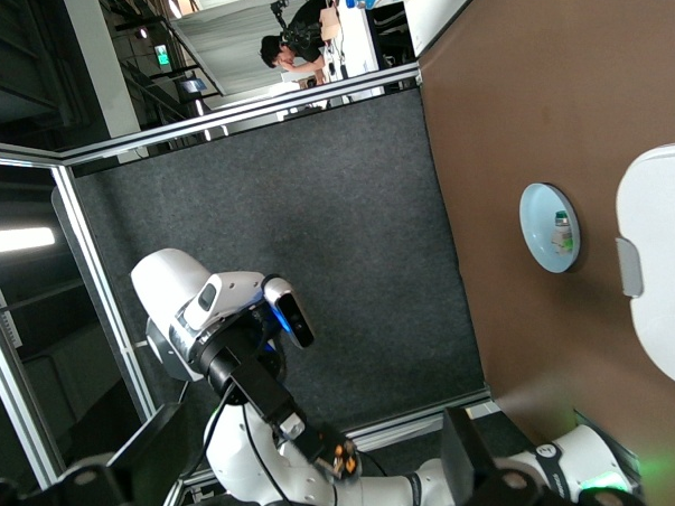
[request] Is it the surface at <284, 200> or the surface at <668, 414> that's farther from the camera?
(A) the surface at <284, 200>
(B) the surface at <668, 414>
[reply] (A)
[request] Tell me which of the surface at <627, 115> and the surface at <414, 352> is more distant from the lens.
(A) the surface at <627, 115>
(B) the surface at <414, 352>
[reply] (B)
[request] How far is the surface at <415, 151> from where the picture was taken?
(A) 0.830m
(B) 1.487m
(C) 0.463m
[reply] (B)
